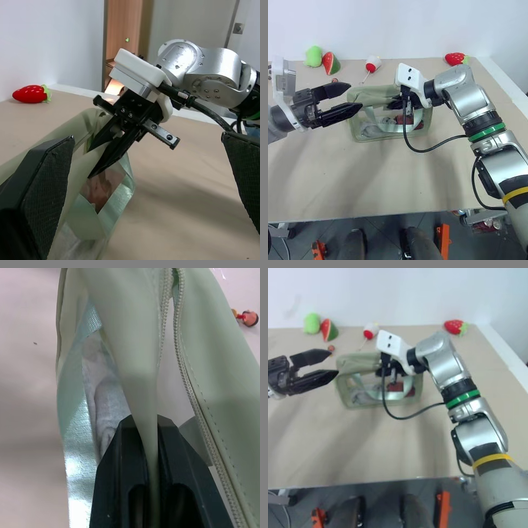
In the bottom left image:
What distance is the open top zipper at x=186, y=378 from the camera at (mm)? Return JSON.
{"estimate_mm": 92}

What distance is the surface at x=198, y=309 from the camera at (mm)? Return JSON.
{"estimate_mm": 103}

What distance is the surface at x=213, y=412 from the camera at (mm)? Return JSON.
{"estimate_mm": 87}

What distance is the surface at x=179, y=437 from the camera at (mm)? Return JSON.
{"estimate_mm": 69}

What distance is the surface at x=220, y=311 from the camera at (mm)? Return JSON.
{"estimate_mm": 107}

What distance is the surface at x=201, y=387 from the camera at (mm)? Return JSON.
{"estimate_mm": 91}

